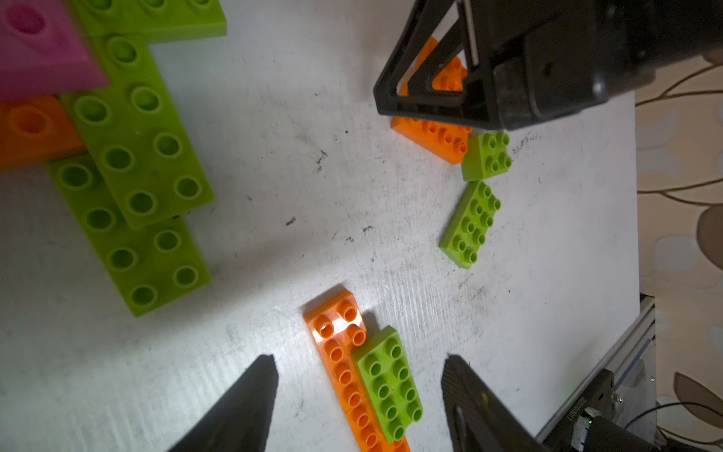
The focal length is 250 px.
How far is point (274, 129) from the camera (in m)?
0.137
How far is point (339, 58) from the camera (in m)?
0.151
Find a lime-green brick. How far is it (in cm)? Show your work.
Pixel: (377, 358)
Edges: (367, 394), (411, 375)
Apparent size = sqrt((411 - 367)^2 + (394 - 375)^2) = 48 px
Physical size ≈ 3.0 cm
Distance = focal length * physical size / apparent size = 250 * 3.0 / 48 = 15.6 cm
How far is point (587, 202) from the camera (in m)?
0.312
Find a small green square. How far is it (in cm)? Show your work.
Pixel: (485, 162)
Edges: (464, 158), (507, 153)
Apparent size = sqrt((507 - 464)^2 + (158 - 153)^2) = 43 px
Physical size ≈ 3.4 cm
Distance = focal length * physical size / apparent size = 250 * 3.4 / 43 = 19.8 cm
